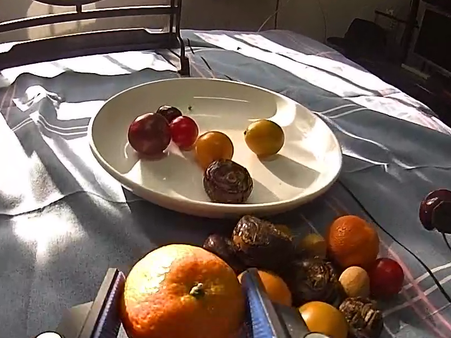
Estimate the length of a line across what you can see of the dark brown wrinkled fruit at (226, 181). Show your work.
Real size: about 4.1 cm
Edges: (203, 181), (252, 181)
Apparent size = 252 - 203 = 49 px
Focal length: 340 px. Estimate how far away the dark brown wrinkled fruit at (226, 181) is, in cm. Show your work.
Distance = focal length * real size / apparent size = 340 * 4.1 / 49 = 28.4 cm
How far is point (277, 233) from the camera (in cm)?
20.6
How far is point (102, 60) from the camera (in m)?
0.588
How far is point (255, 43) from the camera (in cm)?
75.7
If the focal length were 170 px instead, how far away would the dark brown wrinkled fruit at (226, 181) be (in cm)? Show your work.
Distance = focal length * real size / apparent size = 170 * 4.1 / 49 = 14.2 cm
